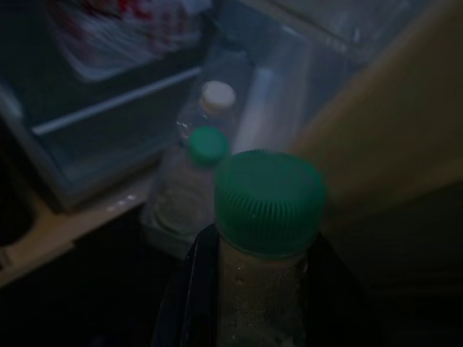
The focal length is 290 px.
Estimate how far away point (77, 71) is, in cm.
46.6
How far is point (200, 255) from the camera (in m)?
0.07
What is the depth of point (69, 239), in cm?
65.7
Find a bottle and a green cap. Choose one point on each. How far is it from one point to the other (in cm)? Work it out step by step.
Bottle: at (265, 281), depth ≈ 7.5 cm
Green cap: at (269, 212), depth ≈ 6.5 cm
Offset across the image ≈ 1.9 cm
Depth offset = 7.5 - 6.5 = 1.0 cm
Straight-line distance = √(offset across the image² + depth offset²) = √(1.9² + 1.0²) = 2.1 cm
